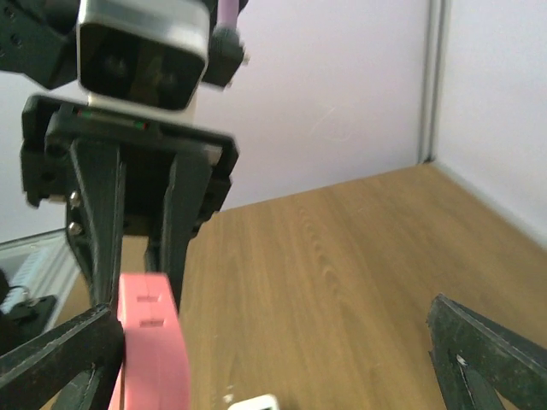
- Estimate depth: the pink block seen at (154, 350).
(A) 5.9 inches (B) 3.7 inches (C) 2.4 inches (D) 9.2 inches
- B
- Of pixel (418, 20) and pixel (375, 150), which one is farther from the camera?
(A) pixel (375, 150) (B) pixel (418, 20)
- A
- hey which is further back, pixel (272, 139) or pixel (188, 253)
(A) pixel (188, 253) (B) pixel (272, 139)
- B
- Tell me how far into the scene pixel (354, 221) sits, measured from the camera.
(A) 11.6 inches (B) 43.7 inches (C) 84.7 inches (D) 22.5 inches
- D
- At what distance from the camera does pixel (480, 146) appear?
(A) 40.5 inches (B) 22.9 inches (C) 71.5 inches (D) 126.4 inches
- B
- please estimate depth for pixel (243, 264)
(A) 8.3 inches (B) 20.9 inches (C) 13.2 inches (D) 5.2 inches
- B
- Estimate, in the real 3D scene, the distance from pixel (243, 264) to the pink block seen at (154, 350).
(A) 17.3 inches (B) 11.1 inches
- A
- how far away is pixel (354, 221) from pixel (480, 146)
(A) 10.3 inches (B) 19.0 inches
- A
